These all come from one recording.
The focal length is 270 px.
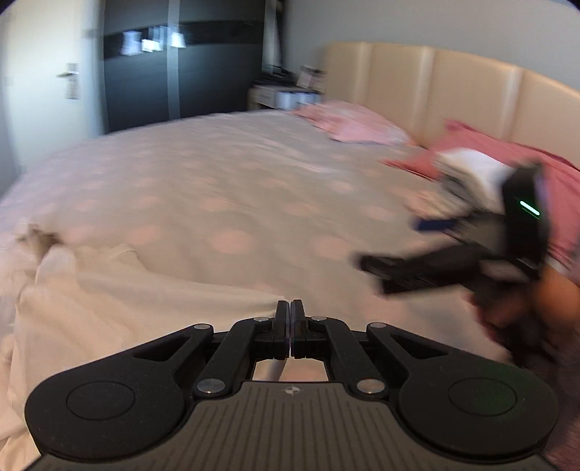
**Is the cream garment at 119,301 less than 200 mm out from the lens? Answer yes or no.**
No.

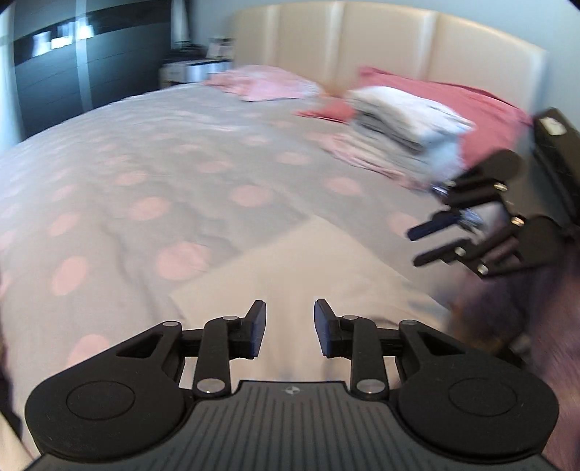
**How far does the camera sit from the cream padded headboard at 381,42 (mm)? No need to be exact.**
900 mm.

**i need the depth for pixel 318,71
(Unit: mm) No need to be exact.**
1207 mm.

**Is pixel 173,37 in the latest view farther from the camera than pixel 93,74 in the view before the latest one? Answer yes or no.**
Yes.

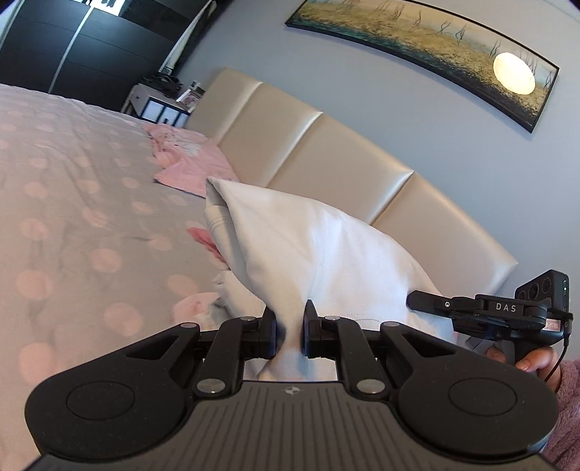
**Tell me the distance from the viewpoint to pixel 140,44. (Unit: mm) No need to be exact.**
1572 mm.

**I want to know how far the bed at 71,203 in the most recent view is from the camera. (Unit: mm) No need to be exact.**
499 mm.

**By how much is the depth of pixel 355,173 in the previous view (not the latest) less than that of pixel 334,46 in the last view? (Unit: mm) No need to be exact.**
604 mm.

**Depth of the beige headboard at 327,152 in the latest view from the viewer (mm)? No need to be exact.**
1019 mm.

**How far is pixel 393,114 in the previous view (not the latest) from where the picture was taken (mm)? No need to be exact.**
453 mm.

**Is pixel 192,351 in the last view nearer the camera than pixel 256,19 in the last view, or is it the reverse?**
Pixel 192,351 in the last view.

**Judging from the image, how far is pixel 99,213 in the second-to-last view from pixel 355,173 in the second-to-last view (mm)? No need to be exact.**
497 mm.

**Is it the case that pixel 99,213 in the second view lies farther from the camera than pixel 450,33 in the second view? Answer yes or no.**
No.

